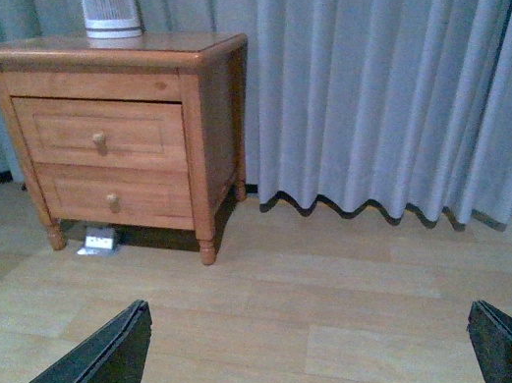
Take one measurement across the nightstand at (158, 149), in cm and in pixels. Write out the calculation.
True size ≈ 52.9 cm
Opposite edges: (15, 149), (243, 149)
Apparent size = 243 - 15 = 228 px
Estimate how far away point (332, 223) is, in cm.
119.6
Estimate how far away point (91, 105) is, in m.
0.779
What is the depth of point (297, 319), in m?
0.854
